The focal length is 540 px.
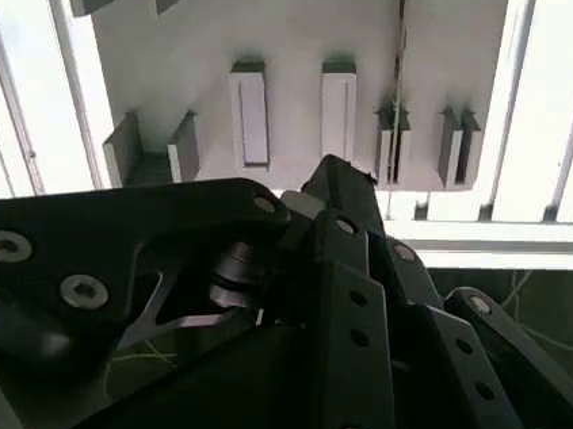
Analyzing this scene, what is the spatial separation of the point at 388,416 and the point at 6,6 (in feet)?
0.97

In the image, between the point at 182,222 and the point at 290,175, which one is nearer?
the point at 182,222

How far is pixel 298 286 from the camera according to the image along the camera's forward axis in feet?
0.35

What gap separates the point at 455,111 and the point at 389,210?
7.6 centimetres

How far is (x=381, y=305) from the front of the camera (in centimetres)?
9.7

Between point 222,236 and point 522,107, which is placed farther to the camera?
point 522,107

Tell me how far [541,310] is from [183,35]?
4.640ft

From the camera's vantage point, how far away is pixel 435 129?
292 mm

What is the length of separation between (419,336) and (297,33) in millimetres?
207

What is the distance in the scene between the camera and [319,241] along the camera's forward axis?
0.11 meters

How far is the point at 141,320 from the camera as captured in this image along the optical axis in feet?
0.32

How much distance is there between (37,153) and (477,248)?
0.920ft

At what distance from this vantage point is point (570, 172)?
0.31 meters

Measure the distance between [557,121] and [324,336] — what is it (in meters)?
0.27

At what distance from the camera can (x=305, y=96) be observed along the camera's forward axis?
0.29m

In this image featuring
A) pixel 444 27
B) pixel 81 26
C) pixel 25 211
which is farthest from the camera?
pixel 81 26

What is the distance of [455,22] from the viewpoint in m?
0.26

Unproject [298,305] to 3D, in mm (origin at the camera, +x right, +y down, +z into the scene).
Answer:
(2, 17, 101)

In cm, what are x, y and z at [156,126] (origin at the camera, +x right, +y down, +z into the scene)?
(-7.3, -4.9, 30.5)

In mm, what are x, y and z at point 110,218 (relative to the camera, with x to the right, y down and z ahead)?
(-29, 1, 89)

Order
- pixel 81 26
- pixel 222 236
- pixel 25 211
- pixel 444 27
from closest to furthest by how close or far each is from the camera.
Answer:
pixel 25 211 < pixel 222 236 < pixel 444 27 < pixel 81 26

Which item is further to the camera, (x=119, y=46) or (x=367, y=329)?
(x=119, y=46)

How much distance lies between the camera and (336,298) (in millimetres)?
91
